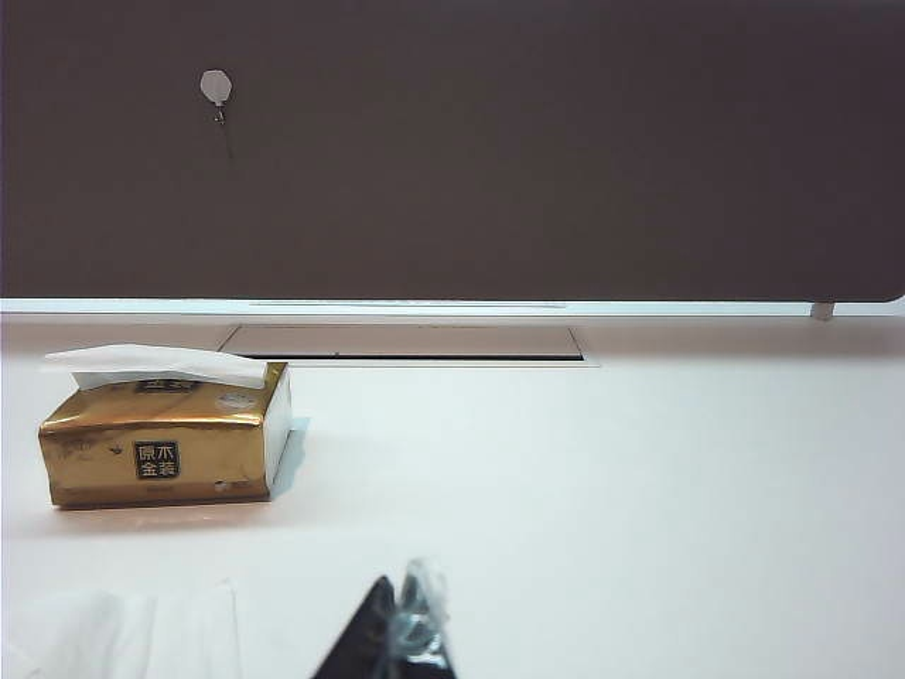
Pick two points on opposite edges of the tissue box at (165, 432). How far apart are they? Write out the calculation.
True span ≈ 8.1 cm
Endpoints: (161, 379), (171, 503)
Span in pixels = √((171 − 161)² + (503 − 379)²) = 124 px
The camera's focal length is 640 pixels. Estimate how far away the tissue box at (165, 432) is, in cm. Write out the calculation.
Depth = focal length × true span / span in pixels = 640 × 8.1 / 124 = 41.8 cm
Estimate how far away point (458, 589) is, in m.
0.356
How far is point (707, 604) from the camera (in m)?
0.349
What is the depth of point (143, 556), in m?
0.375
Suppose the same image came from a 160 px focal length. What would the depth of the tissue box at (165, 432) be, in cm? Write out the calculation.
Depth = focal length × true span / span in pixels = 160 × 8.1 / 124 = 10.5 cm
